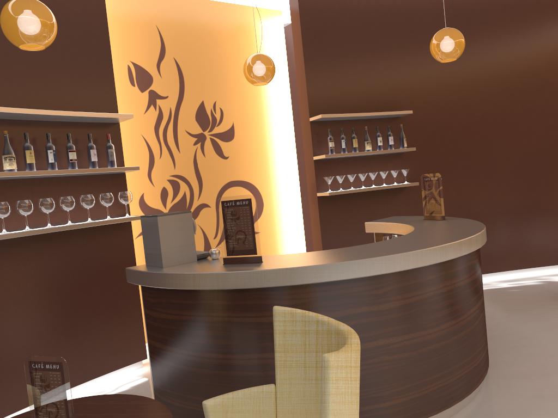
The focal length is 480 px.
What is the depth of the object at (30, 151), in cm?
358.0
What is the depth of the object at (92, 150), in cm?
396.5
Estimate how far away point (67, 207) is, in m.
3.729
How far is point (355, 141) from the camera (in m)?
5.636
